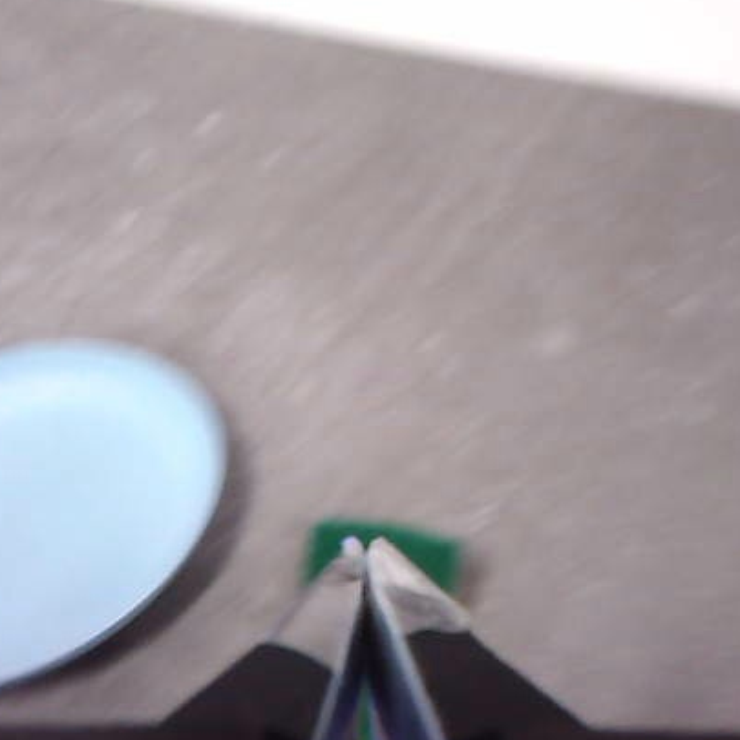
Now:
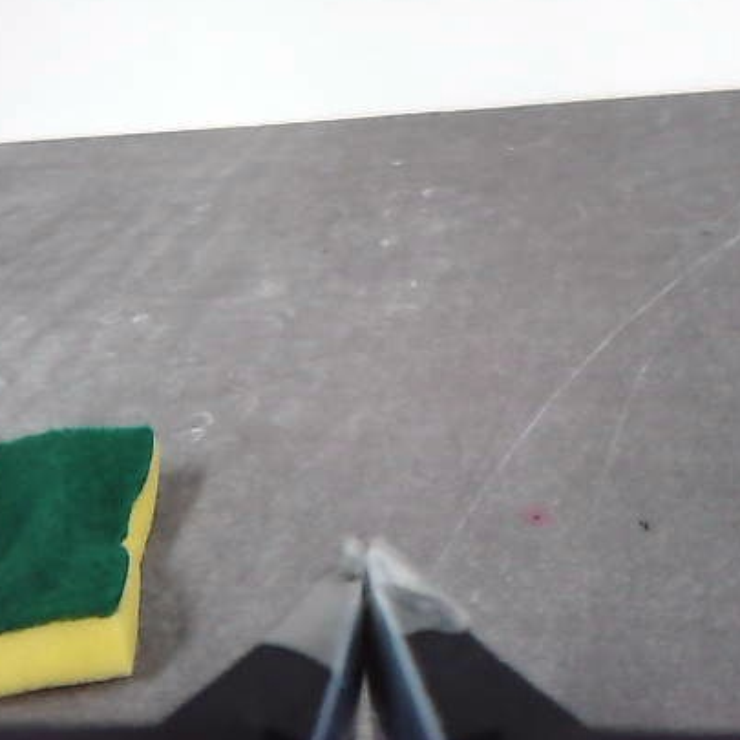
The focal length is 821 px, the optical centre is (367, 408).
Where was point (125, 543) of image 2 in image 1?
hidden
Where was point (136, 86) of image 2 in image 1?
[453, 2]
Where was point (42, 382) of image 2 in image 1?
[344, 401]
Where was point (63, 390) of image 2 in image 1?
[363, 418]
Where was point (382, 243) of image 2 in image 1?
[687, 309]
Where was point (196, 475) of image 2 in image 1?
[479, 574]
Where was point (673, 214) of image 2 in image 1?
out of view
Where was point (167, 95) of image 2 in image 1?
[483, 19]
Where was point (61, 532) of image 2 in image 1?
hidden
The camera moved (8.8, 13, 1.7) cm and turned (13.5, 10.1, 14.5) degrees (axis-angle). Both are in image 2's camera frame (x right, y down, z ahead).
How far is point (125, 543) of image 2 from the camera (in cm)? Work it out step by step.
In image 1: hidden, so can't triangulate
Depth by eye ≈ 27.5 cm
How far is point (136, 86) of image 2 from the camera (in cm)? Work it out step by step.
In image 1: (453, 2)
Lens distortion: small
Corrected for the turn = (453, 2) rotated by (-13.5, -10.1, -14.5) degrees = (234, 228)
Parallax in y = 228 − 86 = 142 px
Pixels from centre = 228 − 408 = -180 px
Depth = (focal length × move down − pixels from centre × move ahead) ÷ parallax = (821 × 13 − (-180) × 1.7) ÷ 142 = (10673 − (-306)) ÷ 142 = 10979 ÷ 142 = 77.3 cm
